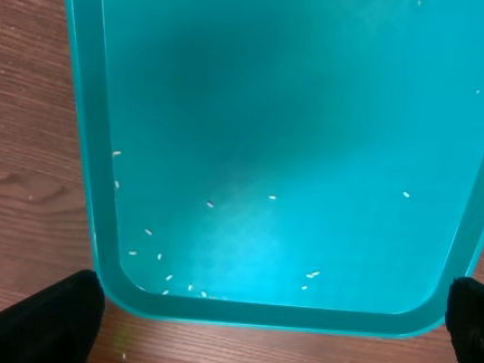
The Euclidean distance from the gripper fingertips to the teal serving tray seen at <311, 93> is 17.4 cm.
